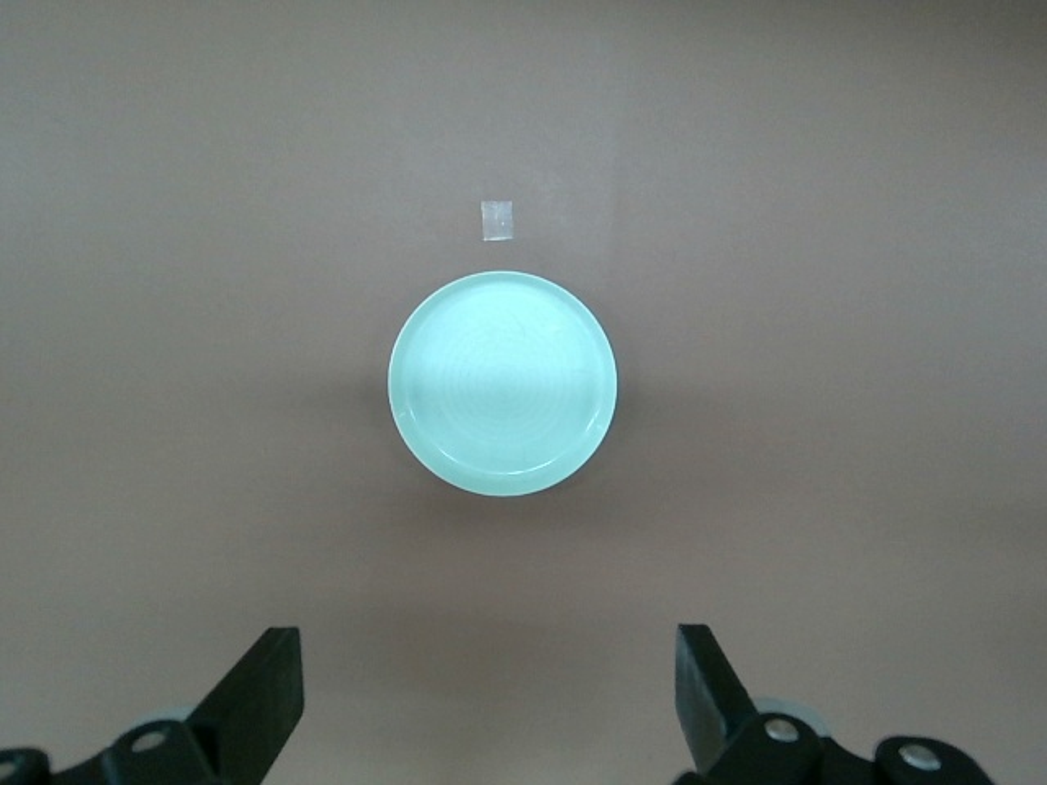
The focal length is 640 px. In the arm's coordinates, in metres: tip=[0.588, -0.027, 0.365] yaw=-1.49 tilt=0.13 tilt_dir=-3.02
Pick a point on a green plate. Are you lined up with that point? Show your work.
Green plate: at (503, 385)
Where the gripper would land: (513, 377)
Gap right in the image ≈ -0.009 m
Gap up in the image ≈ -0.006 m
Image right, in the arm's axes = (cos(yaw), sin(yaw)) = (cos(-1.49), sin(-1.49)) = (0.081, -0.997)
Image up, in the arm's axes = (-sin(yaw), cos(yaw)) = (0.997, 0.081)
Move = gap right · image right + gap up · image up = -0.009 · (0.081, -0.997) + (-0.006) · (0.997, 0.081) = (-0.007, 0.008) m
Target = tip + move = (0.588, -0.027) + (-0.007, 0.008) = (0.581, -0.019) m
Length of the move = √((-0.007)² + 0.008²) = 0.011 m
Lined up (within 0.02 m)? 0.011 < 0.02, so yes
